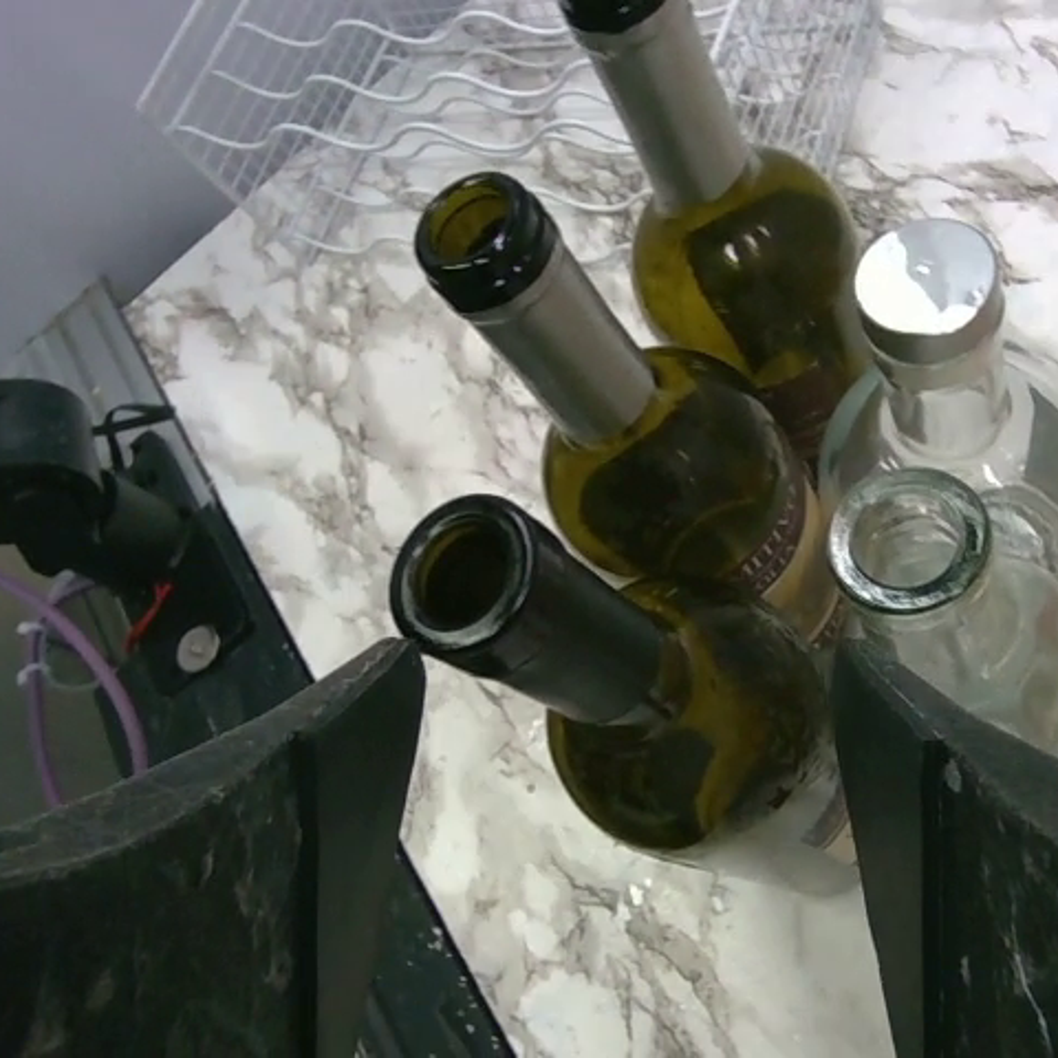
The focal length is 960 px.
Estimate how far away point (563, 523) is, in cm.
28.1
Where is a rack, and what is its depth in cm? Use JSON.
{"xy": [338, 104], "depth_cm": 73.9}
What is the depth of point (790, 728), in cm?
22.9
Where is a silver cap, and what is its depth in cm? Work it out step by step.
Position in the image: (929, 274)
Endpoints: (921, 221), (935, 364)
Span in pixels = √((935 − 921)² + (364 − 221)²) = 144 px
Physical span ≈ 3.4 cm
Distance = focal length × physical span ÷ span in pixels = 960 × 3.4 ÷ 144 = 22.7 cm
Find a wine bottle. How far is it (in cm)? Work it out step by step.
Position in the image: (746, 247)
Endpoints: (633, 246), (836, 193)
Span in pixels = √((836 − 633)² + (246 − 193)²) = 210 px
Physical span ≈ 6.3 cm
Distance = focal length × physical span ÷ span in pixels = 960 × 6.3 ÷ 210 = 28.8 cm
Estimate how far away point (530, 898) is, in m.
0.440
